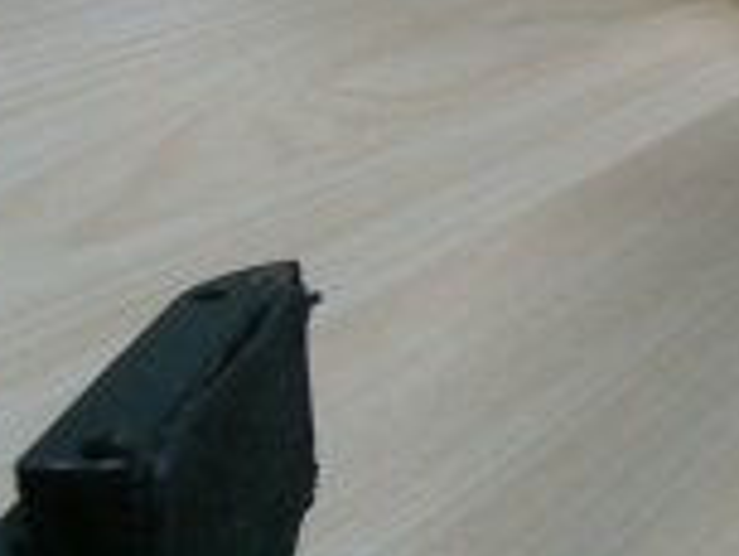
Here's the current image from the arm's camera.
How far off is the surface at column 326, row 553 from whoever took this picture in cm? Number only.
19.7
What's the depth of the surface at column 2, row 500 in this frame in cm? Number only.
20.3
The surface at column 673, row 369 and the surface at column 234, row 186: which is further from the camera?
surface at column 234, row 186
Along the viewing direction, how far away is the surface at column 611, row 413 in cm? Number only.
22.2
How long would a straight line from the surface at column 2, row 500 to the surface at column 673, row 369 be in cm? Number only.
13.8
